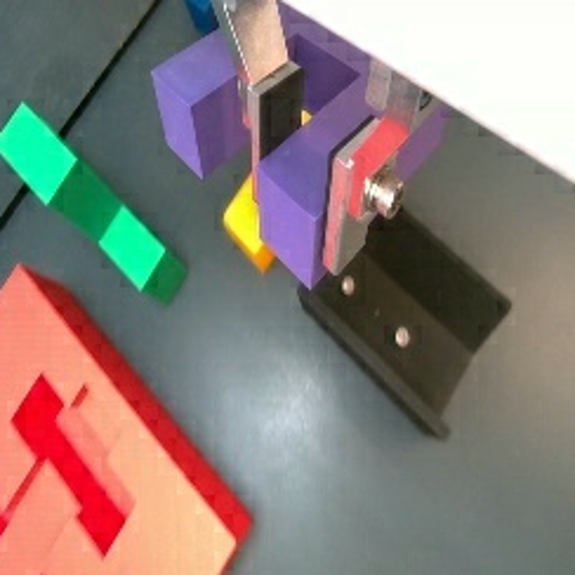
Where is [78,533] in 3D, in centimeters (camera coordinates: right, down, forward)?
(-13.8, 12.3, 24.0)

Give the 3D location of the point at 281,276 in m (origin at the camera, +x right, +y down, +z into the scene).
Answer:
(-0.005, -0.007, 0.312)

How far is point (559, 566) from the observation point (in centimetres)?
25.1

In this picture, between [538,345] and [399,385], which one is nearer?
[399,385]

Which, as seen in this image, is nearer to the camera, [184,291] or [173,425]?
[173,425]

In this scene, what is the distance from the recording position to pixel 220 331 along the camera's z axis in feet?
1.016

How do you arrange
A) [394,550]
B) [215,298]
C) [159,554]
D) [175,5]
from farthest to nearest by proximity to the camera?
[175,5] → [215,298] → [394,550] → [159,554]

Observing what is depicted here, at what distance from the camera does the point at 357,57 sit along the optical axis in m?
0.192

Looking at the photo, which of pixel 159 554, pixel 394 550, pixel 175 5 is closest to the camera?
pixel 159 554

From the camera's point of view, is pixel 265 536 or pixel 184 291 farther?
pixel 184 291

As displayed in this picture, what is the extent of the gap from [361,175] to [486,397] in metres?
0.219

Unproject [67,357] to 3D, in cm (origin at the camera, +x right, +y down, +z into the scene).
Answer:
(-16.0, 3.8, 26.4)

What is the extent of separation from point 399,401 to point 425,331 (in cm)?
5.1

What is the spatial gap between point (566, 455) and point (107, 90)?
0.464 meters

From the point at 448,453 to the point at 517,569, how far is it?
0.069 meters

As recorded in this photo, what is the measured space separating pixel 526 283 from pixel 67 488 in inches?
14.19

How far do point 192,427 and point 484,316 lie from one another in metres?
0.230

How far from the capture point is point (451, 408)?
0.910 feet

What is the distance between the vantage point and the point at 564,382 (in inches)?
10.68

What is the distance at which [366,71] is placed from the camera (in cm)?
18.6

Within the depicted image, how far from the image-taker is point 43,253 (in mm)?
345

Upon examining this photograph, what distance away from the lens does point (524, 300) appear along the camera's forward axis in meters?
0.286

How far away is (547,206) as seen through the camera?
29.7 centimetres
